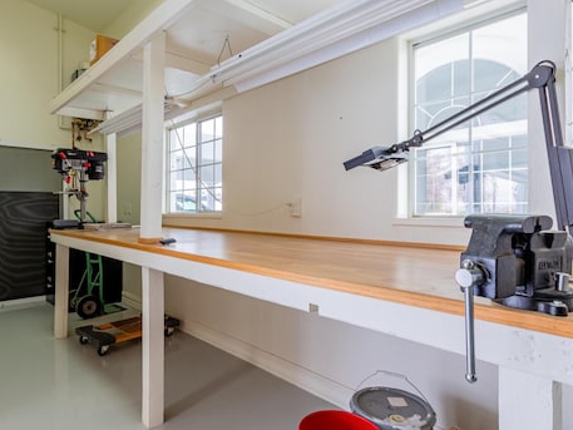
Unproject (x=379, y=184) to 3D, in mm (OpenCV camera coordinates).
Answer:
(519, -172, 2181)

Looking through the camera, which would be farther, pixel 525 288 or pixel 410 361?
pixel 410 361

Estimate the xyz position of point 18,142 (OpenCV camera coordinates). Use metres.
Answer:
(-3.26, -0.88, 4.05)

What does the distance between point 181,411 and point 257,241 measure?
1094 mm

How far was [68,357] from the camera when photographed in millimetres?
2665

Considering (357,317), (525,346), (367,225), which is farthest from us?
(367,225)

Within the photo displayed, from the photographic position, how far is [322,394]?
2.33m

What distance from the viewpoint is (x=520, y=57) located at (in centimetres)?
189

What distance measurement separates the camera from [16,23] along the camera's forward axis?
13.2ft

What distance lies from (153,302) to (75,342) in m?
1.70

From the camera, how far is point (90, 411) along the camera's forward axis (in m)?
1.98

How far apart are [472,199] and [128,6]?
4.42m

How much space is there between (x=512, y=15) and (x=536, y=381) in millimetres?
1862

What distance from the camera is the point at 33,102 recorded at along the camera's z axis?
4.16m

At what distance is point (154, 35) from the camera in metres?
1.84

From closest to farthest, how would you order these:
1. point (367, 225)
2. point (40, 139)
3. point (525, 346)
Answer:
1. point (525, 346)
2. point (367, 225)
3. point (40, 139)

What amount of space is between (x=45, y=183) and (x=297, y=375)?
12.7ft

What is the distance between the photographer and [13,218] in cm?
401

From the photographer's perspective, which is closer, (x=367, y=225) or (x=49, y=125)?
(x=367, y=225)

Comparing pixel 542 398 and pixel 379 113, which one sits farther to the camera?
pixel 379 113

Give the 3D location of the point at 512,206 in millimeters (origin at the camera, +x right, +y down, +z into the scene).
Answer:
(1074, -41, 1915)

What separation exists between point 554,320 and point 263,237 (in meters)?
1.81

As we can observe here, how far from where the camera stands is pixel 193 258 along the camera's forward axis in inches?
56.2
